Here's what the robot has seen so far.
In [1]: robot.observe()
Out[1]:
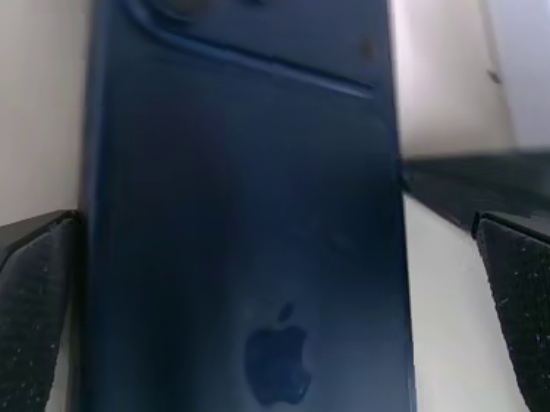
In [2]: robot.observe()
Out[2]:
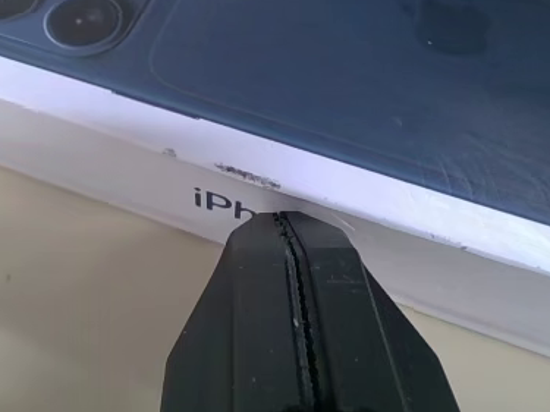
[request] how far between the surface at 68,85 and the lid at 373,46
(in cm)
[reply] about 5.4 centimeters
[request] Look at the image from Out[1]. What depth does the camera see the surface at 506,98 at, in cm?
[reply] about 19.2 centimeters
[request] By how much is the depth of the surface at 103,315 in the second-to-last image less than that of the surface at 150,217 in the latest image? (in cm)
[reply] 3.0 centimeters
